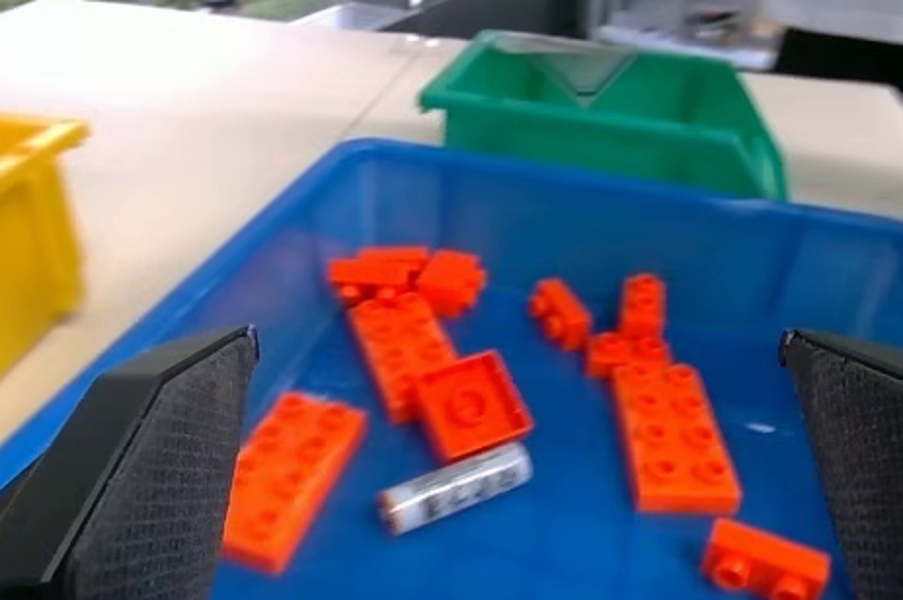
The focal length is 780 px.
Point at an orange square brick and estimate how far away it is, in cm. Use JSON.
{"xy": [474, 406], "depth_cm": 25.3}
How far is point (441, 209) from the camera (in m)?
0.327
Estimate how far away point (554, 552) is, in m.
0.221
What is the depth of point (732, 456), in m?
0.259
